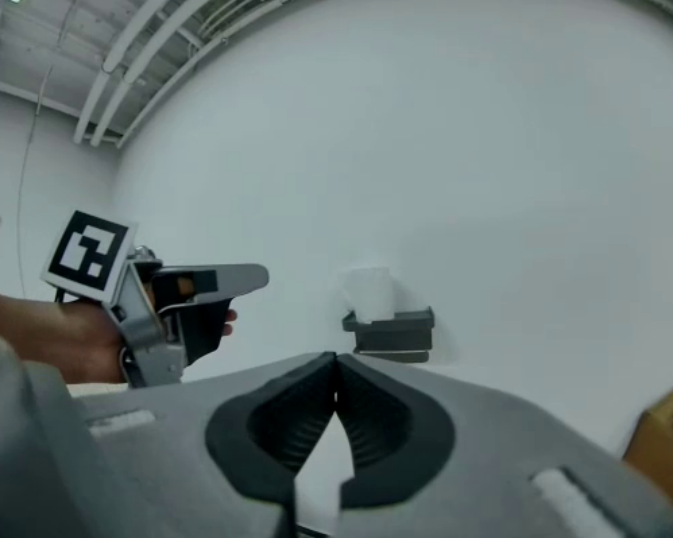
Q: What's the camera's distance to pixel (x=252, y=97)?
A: 608 mm
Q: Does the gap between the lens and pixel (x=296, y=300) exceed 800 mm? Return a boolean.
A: false
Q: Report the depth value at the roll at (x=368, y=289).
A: 401 mm
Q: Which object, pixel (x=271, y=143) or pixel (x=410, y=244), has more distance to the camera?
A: pixel (x=271, y=143)
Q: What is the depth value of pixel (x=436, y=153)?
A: 407 mm
